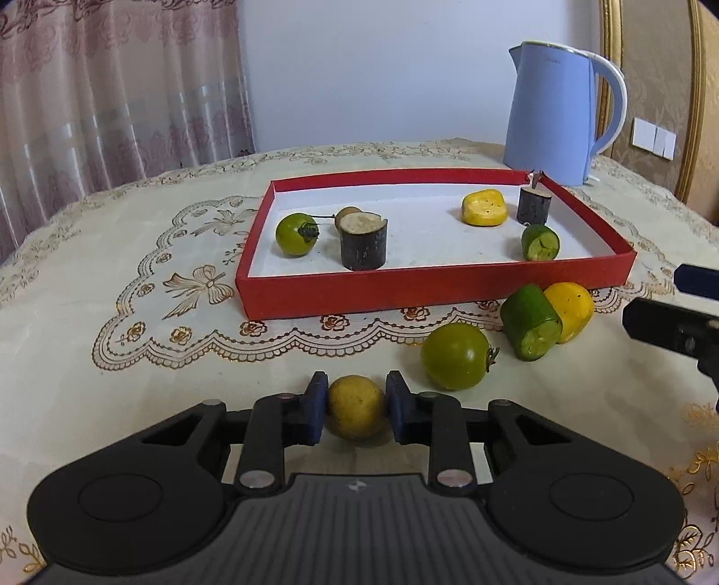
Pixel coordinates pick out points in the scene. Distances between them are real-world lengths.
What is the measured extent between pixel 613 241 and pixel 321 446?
0.29m

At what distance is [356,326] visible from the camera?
210 mm

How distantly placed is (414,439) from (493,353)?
0.270 feet

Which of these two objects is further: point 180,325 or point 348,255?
point 348,255

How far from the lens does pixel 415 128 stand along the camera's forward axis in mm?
1080

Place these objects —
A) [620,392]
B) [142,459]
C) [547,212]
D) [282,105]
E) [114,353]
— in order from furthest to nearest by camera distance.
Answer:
[282,105]
[547,212]
[114,353]
[620,392]
[142,459]

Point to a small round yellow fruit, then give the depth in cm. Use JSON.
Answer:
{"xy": [355, 405], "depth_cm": 12.4}

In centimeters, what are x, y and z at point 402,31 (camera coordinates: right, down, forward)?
(15.3, -89.6, 85.7)

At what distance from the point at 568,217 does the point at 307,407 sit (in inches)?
13.26

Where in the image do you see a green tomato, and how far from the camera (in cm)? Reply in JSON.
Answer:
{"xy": [456, 355], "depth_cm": 15.3}

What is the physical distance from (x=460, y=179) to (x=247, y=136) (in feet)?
3.71

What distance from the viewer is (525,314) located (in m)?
0.17

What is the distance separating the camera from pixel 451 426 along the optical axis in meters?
0.08

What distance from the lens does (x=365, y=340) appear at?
0.655 ft

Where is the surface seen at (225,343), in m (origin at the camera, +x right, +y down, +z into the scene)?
(-0.082, 0.028, 0.196)

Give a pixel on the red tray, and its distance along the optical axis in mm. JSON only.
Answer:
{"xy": [431, 290], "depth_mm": 207}

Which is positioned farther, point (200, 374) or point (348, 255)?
point (348, 255)

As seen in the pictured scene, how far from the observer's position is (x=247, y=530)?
0.150ft

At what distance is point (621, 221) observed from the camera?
333mm

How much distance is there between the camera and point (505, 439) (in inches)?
2.92
